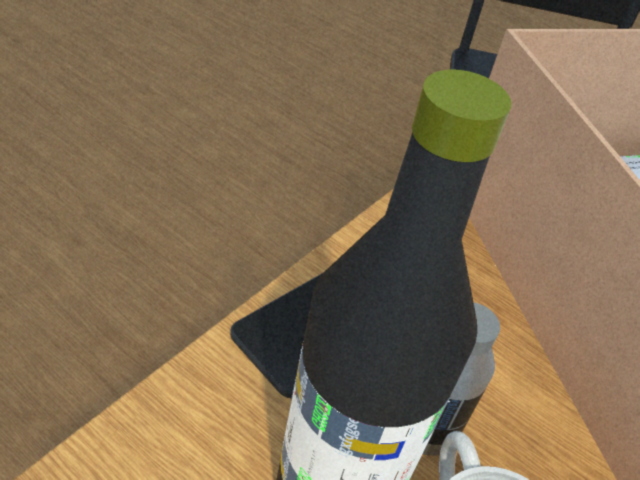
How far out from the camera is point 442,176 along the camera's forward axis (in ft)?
0.775

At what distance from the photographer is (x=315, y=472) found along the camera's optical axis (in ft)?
1.163

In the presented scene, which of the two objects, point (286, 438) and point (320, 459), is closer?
point (320, 459)

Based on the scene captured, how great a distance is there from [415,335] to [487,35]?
2954 mm

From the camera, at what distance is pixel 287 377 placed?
487 millimetres

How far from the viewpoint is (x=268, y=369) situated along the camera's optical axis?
489mm

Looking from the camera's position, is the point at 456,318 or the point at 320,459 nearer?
the point at 456,318

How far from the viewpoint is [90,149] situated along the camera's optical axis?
2095mm

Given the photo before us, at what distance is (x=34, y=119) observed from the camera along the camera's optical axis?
2.161m

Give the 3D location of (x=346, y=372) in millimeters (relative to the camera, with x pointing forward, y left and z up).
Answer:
(290, -11, -56)

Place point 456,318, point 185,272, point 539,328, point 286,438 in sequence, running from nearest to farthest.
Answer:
1. point 456,318
2. point 286,438
3. point 539,328
4. point 185,272

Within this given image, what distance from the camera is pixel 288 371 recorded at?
490 millimetres

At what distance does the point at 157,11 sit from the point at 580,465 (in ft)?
8.686

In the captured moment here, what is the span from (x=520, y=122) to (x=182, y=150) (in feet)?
5.626

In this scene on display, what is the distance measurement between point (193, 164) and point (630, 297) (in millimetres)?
1787

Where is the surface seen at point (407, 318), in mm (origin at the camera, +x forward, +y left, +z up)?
(272, -35, -31)

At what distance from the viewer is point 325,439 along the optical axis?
330 millimetres

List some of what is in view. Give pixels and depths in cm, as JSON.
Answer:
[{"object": "bottle", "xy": [397, 302], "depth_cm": 27.0}]
